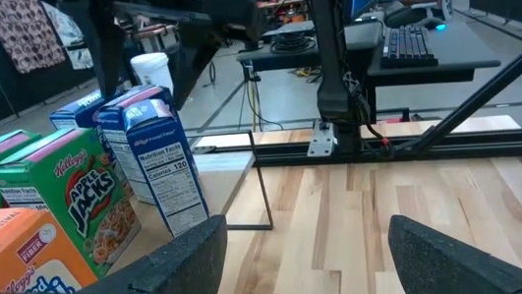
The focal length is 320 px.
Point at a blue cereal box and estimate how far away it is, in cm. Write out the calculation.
Location: (155, 135)
Opposite edges: (143, 174), (191, 155)
Size in pixels = sqrt((191 - 143)^2 + (174 - 155)^2) = 52 px
Actual size: about 4.4 cm
Depth = focal length * actual size / size in pixels = 320 * 4.4 / 52 = 27.1 cm
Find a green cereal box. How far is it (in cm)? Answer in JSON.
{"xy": [57, 176], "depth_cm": 25.1}
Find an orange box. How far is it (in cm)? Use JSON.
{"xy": [23, 258], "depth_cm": 15.4}
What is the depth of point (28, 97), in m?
4.960
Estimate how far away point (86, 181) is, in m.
0.276
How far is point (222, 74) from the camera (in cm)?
507.2
